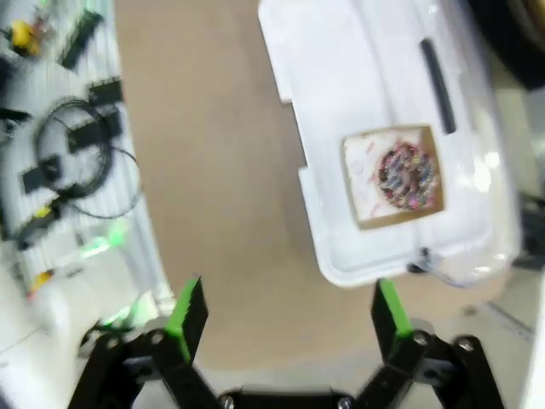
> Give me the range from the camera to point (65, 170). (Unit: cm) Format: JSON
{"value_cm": 59.7}
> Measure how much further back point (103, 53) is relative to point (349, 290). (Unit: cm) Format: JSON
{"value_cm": 11.1}
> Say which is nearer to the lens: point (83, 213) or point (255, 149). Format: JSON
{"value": "point (255, 149)"}
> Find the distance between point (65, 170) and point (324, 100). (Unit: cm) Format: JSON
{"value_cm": 58.5}
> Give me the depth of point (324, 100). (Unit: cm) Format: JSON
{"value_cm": 42.6}
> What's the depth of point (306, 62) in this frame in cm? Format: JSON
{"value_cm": 42.0}
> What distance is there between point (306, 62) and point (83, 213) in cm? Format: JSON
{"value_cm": 55.3}
